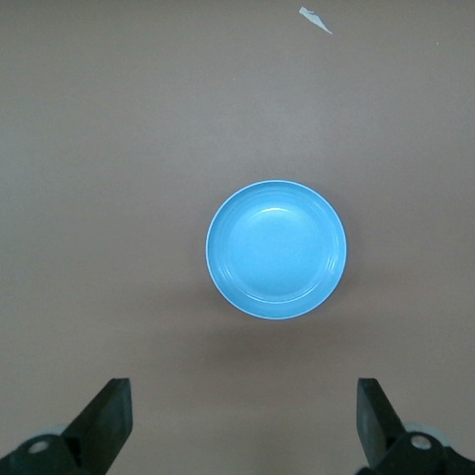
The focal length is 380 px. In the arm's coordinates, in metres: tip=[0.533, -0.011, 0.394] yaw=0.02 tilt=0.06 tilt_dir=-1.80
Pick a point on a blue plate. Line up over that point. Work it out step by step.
Blue plate: pixel (276, 237)
Spot straight below the gripper: (266, 245)
Error right in the image ≈ 0.015 m
Error up in the image ≈ 0.012 m
Image right, in the arm's axes = (cos(yaw), sin(yaw)) = (cos(0.02), sin(0.02)) = (1.000, 0.020)
Image up, in the arm's axes = (-sin(yaw), cos(yaw)) = (-0.020, 1.000)
Move = error right × image right + error up × image up = 0.015 × (1.000, 0.020) + 0.012 × (-0.020, 1.000) = (0.015, 0.012) m
Target = tip + move = (0.533, -0.011) + (0.015, 0.012) = (0.548, 0.001) m
Distance to move = √(0.015² + 0.012²) = 0.019 m
Lined up before moving (within 0.02 m)? 0.019 < 0.02, so yes
